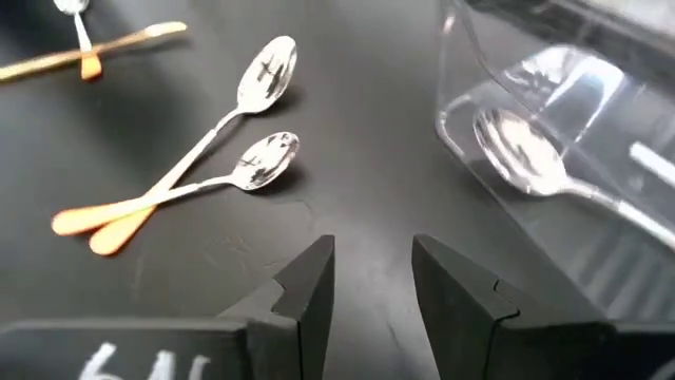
1. Estimate depth: the surface at <52, 128>.
roughly 28.8cm
2. farther from camera: the surface at <19, 282> or the surface at <526, 310>?
the surface at <19, 282>
3. Say whether the surface at <290, 18> sits closer to the lens than the surface at <296, 129> does.
nope
4. What's the camera depth reading for the surface at <218, 53>?
roughly 31.3cm
5. Please report the distance between the lens and the surface at <548, 19>.
roughly 27.7cm
6. The surface at <218, 53> and the surface at <548, 19>: distance?
roughly 28.5cm
7. What distance separates the surface at <52, 128> from the surface at <296, 129>?
roughly 21.6cm
